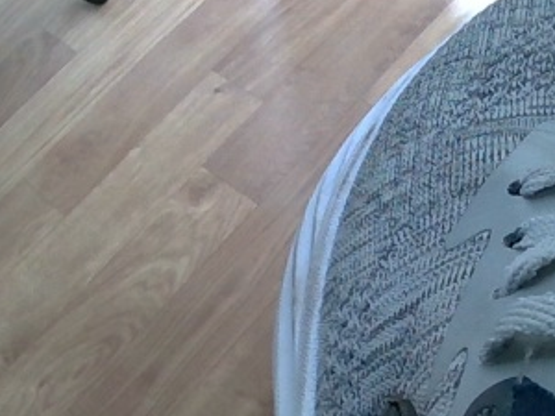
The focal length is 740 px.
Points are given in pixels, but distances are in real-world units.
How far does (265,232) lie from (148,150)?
0.719 ft

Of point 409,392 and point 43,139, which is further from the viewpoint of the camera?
point 43,139

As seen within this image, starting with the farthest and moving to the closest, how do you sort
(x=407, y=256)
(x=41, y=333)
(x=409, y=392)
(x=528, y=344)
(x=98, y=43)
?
(x=98, y=43)
(x=41, y=333)
(x=407, y=256)
(x=409, y=392)
(x=528, y=344)

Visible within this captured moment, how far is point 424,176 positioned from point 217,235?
0.767m

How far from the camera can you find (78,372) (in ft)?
2.814

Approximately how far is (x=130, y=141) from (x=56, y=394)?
1.150 ft

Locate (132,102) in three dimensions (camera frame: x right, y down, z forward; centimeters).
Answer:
(-19.8, -14.4, 105.9)

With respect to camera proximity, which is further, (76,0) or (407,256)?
(76,0)

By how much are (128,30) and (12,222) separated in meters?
0.337

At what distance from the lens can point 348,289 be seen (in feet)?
0.439

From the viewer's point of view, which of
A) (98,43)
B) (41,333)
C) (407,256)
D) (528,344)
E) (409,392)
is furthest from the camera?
(98,43)

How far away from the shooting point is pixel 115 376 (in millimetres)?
842

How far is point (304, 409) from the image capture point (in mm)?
120

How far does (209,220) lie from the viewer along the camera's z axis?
919 millimetres

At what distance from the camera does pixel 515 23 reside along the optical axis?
166 millimetres

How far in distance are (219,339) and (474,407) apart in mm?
765

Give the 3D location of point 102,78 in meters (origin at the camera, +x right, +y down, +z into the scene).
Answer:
(-0.246, -0.183, 1.099)

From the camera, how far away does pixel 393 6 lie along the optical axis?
102.4cm

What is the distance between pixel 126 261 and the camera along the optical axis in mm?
921

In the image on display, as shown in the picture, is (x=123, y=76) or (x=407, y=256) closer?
(x=407, y=256)

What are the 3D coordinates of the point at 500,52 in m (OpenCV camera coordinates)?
(0.049, -0.034, 0.160)

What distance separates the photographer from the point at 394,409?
85 mm

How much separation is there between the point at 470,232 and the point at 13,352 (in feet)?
2.824
